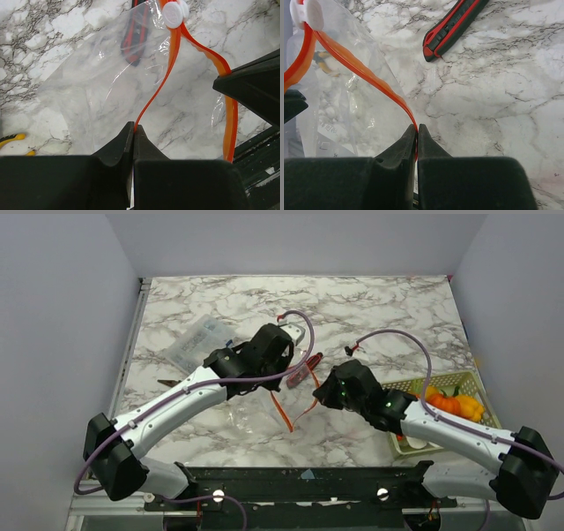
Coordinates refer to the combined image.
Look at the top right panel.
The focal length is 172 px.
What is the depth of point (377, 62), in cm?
33.7
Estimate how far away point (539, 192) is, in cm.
20.8
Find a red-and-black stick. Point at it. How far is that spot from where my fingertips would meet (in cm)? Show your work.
Where the fingertips would meet: at (418, 128), depth ~ 14.9 cm
Red-and-black stick: at (455, 26), depth ~ 23.1 cm
Ahead = object depth - fingertip depth = 23.1 - 14.9 = 8.2 cm
Right of the fingertips ~ 4.6 cm
Down from the fingertips ~ -12.7 cm
Total distance = sqrt(ahead**2 + right**2 + down**2) = sqrt(8.2**2 + 4.6**2 + (-12.7)**2) = 15.8 cm
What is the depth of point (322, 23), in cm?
9.8
